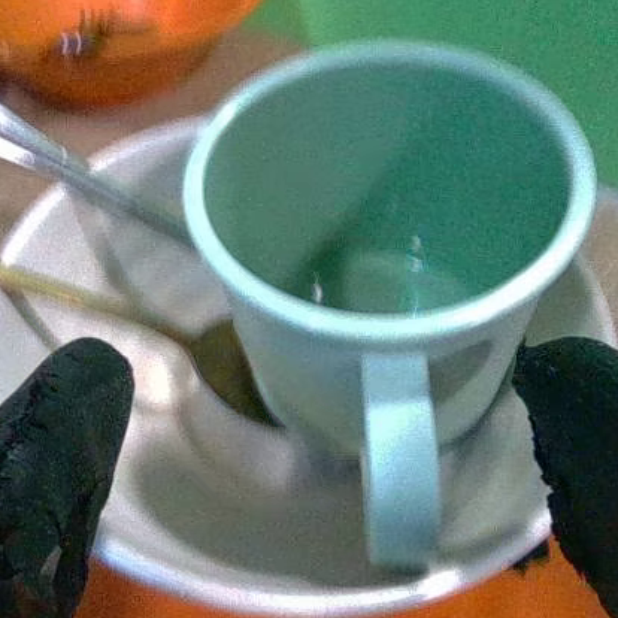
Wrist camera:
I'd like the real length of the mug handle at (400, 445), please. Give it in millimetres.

38 mm.

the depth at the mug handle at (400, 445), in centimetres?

10.6 cm.

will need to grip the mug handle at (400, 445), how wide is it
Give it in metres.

0.013 m.

